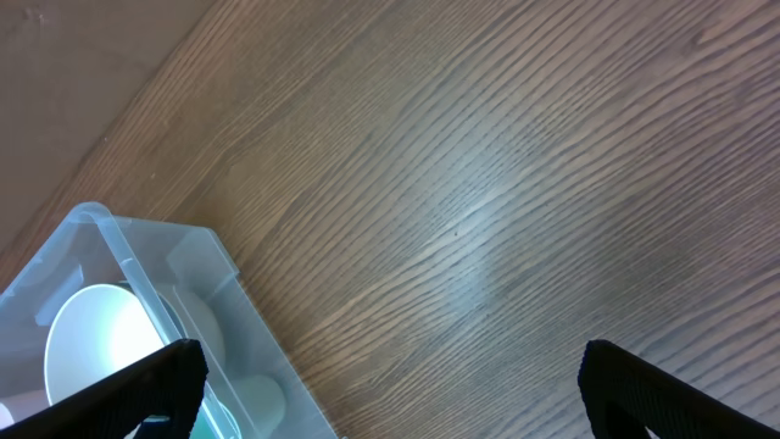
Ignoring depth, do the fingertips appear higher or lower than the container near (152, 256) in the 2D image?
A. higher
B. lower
B
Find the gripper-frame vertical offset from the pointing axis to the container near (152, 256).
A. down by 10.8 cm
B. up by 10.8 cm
A
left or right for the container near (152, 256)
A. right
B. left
B
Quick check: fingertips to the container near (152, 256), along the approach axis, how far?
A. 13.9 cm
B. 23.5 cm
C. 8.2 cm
B
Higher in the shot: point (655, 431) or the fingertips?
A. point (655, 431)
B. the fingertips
B
